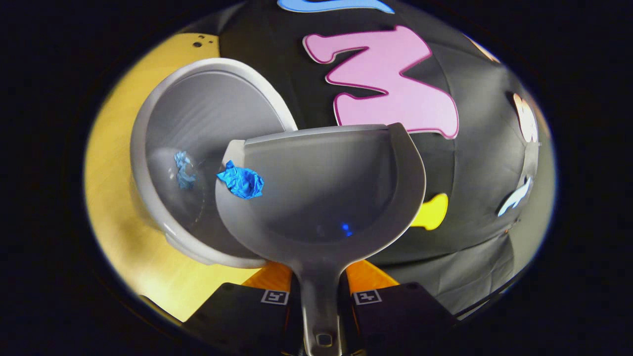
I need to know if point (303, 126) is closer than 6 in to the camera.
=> no
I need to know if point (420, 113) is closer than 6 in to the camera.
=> no
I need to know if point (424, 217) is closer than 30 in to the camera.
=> yes
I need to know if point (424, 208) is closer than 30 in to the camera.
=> yes
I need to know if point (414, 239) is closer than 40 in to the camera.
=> yes
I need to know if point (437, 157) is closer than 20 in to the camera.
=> yes
